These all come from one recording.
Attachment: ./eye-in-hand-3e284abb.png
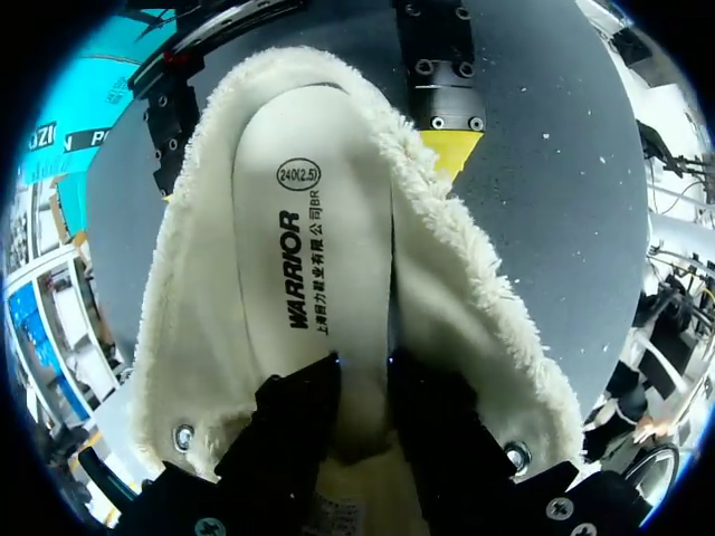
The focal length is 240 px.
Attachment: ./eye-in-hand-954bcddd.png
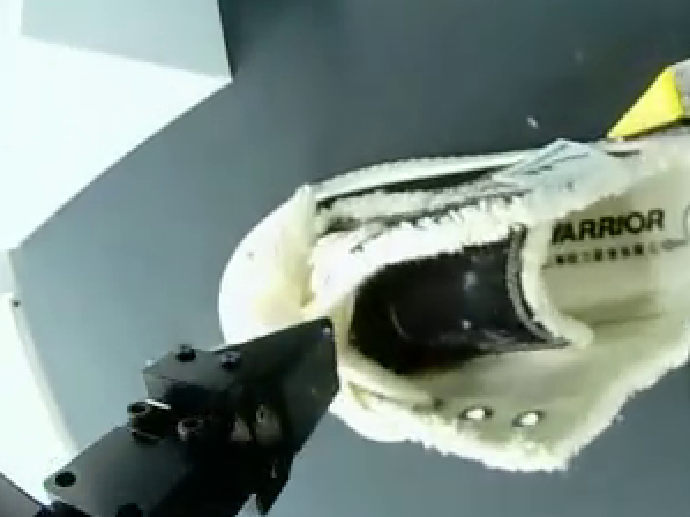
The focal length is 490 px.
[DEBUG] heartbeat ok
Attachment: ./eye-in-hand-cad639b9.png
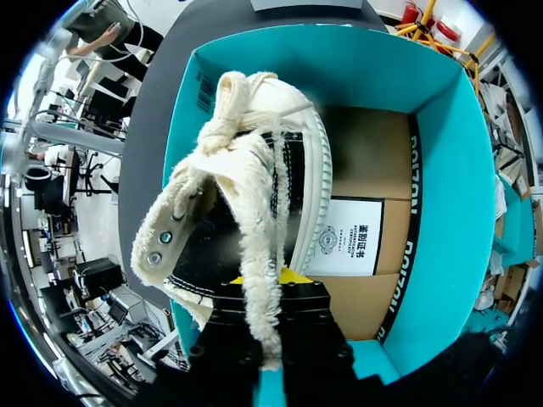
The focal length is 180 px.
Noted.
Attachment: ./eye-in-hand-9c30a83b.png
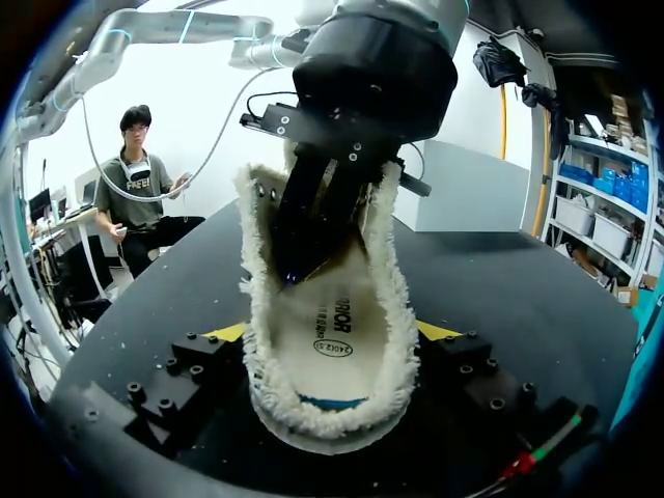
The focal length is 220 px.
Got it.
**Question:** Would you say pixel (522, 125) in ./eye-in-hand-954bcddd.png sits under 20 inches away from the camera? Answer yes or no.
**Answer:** yes

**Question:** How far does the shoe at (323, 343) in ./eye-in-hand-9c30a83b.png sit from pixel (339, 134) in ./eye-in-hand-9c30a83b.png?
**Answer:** ~4.4 inches

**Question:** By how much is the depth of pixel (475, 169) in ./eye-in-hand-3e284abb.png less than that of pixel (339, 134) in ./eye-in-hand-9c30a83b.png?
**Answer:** 1.3 inches

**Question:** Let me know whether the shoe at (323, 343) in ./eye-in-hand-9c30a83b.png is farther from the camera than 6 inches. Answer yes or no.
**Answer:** no

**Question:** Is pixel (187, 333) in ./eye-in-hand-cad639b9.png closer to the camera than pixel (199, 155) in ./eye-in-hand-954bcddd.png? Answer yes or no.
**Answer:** yes

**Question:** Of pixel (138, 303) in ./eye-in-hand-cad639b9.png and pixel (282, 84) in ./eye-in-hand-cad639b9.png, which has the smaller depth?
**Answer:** pixel (282, 84) in ./eye-in-hand-cad639b9.png

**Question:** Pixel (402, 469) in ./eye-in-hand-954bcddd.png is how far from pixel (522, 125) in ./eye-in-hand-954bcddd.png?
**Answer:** ~7.9 inches

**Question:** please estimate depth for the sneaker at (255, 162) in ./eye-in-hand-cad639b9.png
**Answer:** ~3.5 inches

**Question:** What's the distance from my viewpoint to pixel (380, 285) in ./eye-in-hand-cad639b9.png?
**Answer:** ~8.5 inches

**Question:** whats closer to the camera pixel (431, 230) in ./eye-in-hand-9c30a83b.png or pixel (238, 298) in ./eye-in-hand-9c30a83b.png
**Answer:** pixel (238, 298) in ./eye-in-hand-9c30a83b.png

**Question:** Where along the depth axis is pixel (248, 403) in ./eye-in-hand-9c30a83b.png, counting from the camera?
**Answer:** ~3.2 inches

